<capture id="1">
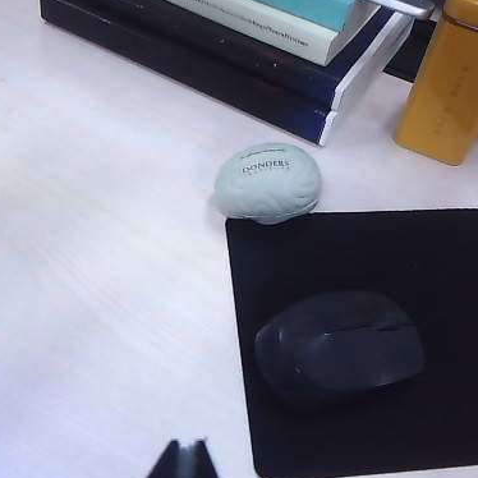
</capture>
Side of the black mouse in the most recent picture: right.
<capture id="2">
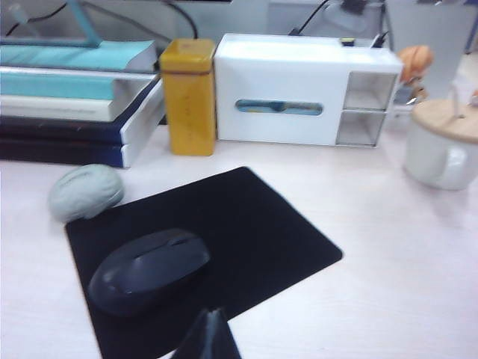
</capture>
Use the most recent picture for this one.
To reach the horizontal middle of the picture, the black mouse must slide right.
